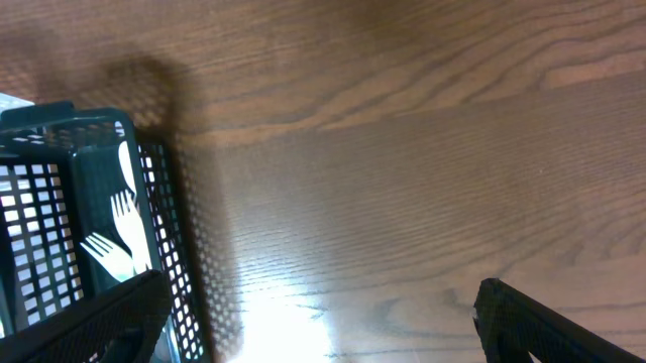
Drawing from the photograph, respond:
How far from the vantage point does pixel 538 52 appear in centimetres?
31.5

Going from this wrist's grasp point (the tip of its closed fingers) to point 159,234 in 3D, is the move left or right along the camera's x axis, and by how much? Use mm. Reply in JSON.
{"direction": "left", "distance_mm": 125}

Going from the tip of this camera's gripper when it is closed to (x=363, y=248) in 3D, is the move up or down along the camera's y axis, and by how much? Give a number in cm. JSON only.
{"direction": "down", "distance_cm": 3.3}

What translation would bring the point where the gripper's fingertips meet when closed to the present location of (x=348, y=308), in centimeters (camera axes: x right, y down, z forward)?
(2.9, 9.5, 23.6)

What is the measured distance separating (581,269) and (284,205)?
30.5 centimetres

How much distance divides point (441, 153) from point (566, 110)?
0.424 ft

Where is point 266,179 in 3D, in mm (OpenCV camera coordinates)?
(-53, 0, 325)

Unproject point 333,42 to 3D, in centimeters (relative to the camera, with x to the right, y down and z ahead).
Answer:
(1.3, -13.4, 31.8)

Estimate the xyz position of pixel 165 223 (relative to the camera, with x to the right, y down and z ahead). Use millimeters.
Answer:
(-132, 37, 279)

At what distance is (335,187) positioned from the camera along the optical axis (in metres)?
0.33

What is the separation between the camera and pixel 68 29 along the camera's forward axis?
32.1cm

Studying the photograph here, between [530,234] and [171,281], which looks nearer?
[171,281]

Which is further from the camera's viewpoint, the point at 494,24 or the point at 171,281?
the point at 494,24

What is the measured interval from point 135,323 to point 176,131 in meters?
0.28

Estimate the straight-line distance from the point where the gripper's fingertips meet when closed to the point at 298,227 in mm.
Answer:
234

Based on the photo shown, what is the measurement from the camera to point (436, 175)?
12.69 inches

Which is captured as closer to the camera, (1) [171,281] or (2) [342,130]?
(1) [171,281]

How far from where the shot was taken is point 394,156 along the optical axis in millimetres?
322

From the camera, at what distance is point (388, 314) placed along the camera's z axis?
1.083 ft

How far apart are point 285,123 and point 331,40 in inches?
3.62

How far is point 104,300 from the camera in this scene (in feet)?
0.24

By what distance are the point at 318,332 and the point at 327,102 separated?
9.12 inches

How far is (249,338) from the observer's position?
334mm

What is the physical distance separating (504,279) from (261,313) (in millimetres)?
247

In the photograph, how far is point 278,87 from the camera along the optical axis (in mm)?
320
